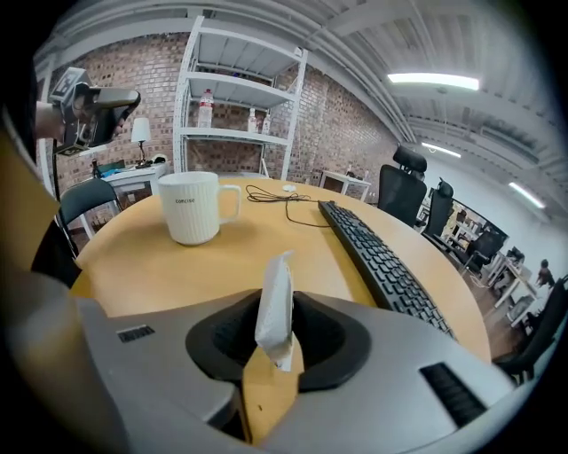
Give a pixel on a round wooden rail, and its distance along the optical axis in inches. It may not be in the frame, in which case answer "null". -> null
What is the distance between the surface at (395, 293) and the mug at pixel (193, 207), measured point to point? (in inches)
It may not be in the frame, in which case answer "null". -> ~11.3 inches.
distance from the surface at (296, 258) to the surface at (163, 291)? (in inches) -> ~7.1 inches.
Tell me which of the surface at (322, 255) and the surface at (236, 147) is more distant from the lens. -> The surface at (236, 147).
